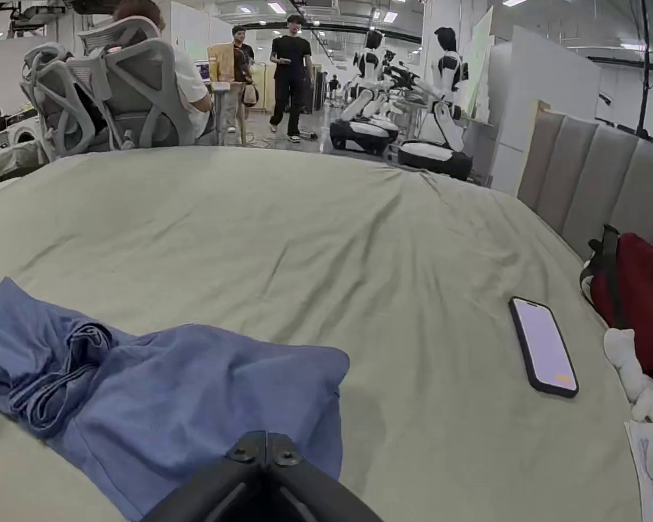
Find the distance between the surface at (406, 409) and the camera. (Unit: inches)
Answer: Approximately 9.2 in.
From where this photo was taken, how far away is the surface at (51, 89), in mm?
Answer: Roughly 987 mm.
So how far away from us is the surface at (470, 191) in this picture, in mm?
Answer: About 887 mm from the camera.
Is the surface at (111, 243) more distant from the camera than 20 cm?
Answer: yes
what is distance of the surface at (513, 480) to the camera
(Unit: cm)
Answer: I'd estimate 18.0 cm.
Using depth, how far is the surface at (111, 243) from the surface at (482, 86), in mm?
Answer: Around 3752 mm.
